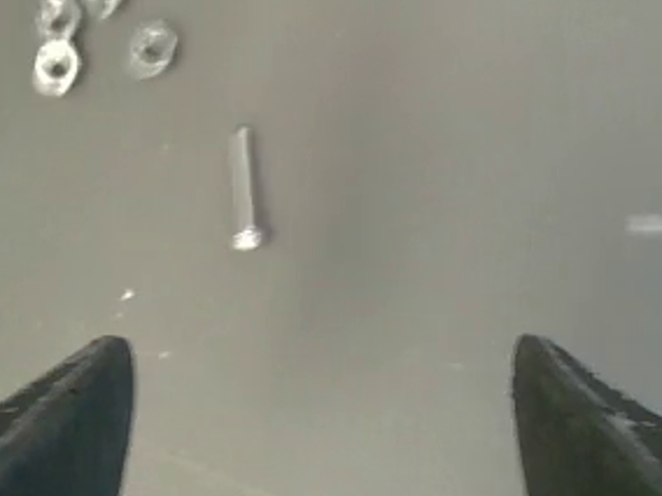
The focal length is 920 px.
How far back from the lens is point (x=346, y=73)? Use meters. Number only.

0.268

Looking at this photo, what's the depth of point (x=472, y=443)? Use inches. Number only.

10.6

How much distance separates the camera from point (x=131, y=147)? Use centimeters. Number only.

27.5

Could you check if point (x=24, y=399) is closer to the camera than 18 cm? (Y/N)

Y.

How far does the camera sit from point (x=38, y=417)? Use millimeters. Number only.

105

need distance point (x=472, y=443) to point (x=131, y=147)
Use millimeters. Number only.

134

